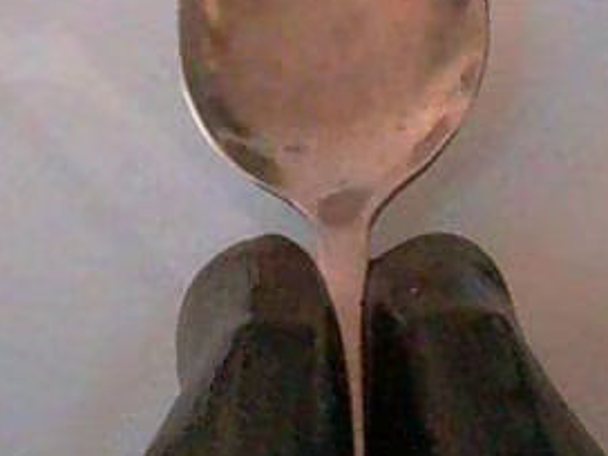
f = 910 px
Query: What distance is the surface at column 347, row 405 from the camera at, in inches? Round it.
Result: 3 in
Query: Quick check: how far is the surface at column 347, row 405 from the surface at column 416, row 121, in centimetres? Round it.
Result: 5 cm
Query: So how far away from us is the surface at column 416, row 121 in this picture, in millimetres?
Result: 111 mm
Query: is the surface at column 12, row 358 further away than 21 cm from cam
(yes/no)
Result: No
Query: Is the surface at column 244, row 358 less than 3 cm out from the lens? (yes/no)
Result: No
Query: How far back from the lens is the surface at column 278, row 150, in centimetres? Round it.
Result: 11 cm
